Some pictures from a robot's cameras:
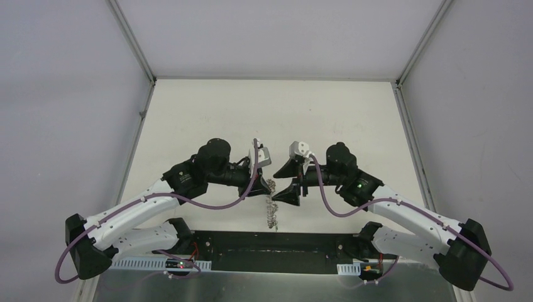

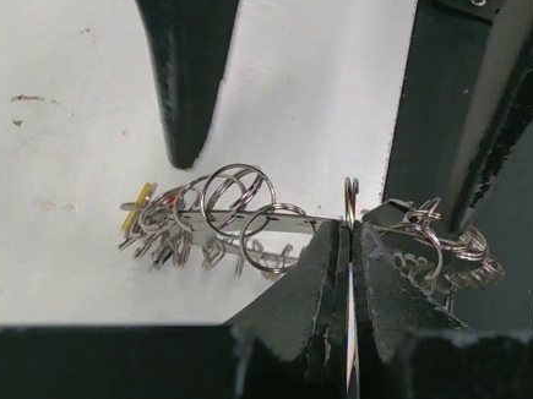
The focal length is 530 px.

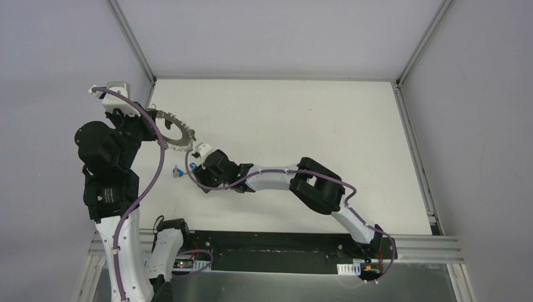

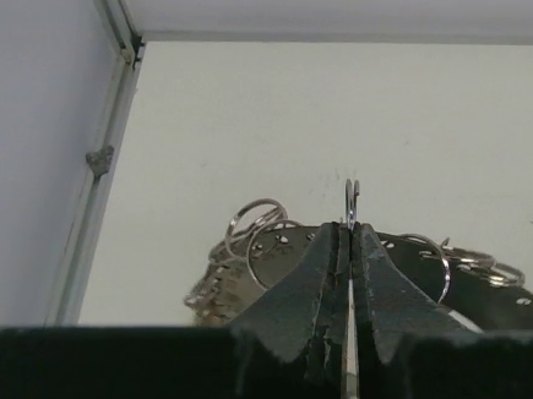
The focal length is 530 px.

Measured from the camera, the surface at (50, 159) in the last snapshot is 645 millimeters away.
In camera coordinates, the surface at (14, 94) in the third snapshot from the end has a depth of 345 millimeters.
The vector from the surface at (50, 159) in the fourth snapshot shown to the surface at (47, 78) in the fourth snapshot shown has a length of 90 millimeters.
